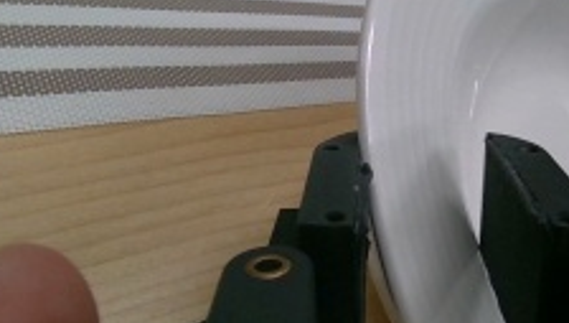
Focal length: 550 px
- Range to the spot at pixel 54,1? Tell me briefly.
- Approximately 22.3 cm.
- Compare the depth of the spot at pixel 483,103 and the spot at pixel 44,189; which is closer to the camera? Tell me briefly.
- Pretty sure it's the spot at pixel 483,103.
- I want to know how far the spot at pixel 234,197 is from the camera. Tell me briefly.
- 19.4 cm from the camera.
- Distance from the spot at pixel 234,197 to the spot at pixel 410,158? Tell me briefly.
- Roughly 10.7 cm.
- Report the depth value at the spot at pixel 410,158. Tell me briefly.
- Somewhere near 9.5 cm.
- Need depth of the spot at pixel 125,255 from the camera. Tell me briefly.
- Roughly 16.7 cm.
- Find the depth of the spot at pixel 364,214. Tell me briefly.
- About 8.5 cm.
- Straight-line distance, the spot at pixel 54,1 to the spot at pixel 44,189? Tell me briefly.
- Roughly 8.7 cm.
